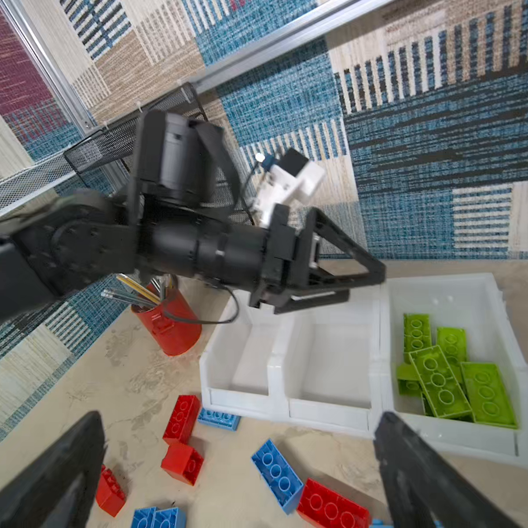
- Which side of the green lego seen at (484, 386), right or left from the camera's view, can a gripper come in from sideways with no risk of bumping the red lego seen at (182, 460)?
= right
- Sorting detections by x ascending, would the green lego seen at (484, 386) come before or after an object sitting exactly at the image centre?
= after
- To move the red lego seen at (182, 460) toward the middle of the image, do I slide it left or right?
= right
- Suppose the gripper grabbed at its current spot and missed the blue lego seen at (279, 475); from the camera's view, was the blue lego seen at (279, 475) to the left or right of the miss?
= right
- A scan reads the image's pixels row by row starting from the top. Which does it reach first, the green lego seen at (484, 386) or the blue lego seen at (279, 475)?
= the green lego
